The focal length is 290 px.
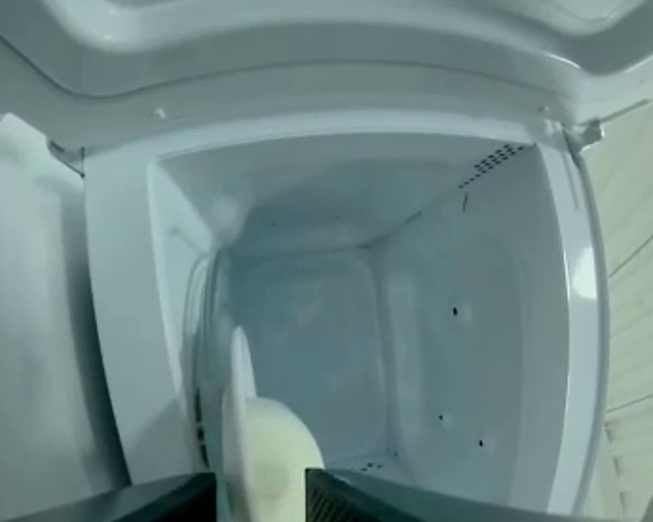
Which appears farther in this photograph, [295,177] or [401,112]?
[295,177]

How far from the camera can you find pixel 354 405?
351mm

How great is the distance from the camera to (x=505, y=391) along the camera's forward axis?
0.546 ft

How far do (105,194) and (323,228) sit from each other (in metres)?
0.23

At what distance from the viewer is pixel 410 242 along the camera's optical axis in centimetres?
28.1

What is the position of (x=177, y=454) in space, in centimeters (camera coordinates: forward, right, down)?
(8.1, -5.4, 7.1)

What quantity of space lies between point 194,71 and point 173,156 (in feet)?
0.12

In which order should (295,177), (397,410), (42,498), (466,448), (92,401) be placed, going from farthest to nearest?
(397,410), (466,448), (295,177), (92,401), (42,498)

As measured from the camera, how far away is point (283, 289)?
35.9 centimetres

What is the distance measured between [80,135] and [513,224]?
201mm

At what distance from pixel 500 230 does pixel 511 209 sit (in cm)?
1.6

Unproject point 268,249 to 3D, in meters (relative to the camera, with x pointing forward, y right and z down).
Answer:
(0.335, -0.066, -0.015)

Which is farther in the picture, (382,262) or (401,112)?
(382,262)

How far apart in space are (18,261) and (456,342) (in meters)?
0.28

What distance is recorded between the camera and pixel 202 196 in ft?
0.47

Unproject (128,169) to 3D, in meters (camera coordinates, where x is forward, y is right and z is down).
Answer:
(0.093, -0.071, -0.038)

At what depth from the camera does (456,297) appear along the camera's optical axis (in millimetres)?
224

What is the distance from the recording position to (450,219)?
0.703 feet

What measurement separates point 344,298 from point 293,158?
263 mm

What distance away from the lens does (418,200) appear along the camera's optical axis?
0.22 metres

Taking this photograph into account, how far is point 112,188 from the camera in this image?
0.09 metres

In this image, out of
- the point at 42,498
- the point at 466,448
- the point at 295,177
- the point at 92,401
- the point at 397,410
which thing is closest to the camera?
the point at 42,498

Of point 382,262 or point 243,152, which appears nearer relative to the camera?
point 243,152
